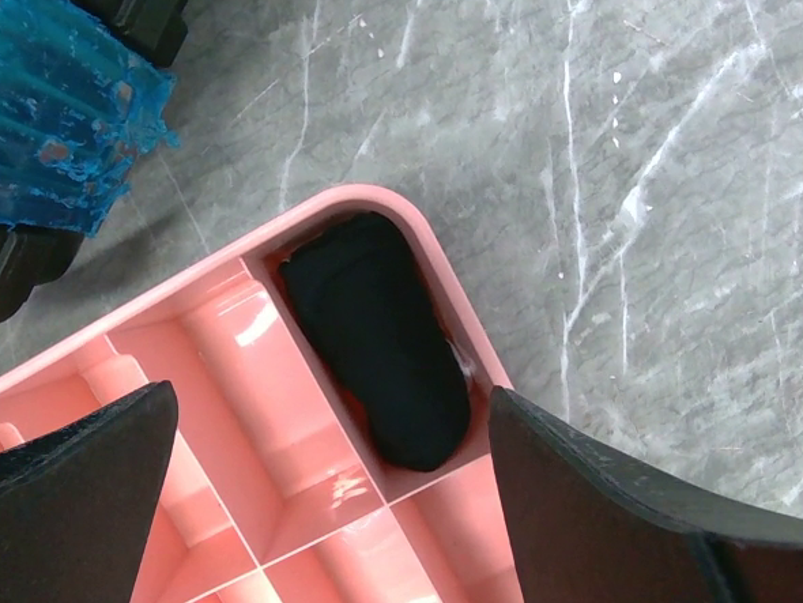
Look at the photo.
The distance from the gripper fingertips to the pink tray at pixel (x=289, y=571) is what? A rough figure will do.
Around 15 centimeters to the pink tray at pixel (x=289, y=571).

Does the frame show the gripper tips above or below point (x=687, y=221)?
In the frame, the gripper tips are below point (x=687, y=221).

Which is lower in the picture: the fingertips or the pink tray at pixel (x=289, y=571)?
In the picture, the pink tray at pixel (x=289, y=571) appears lower than the fingertips.

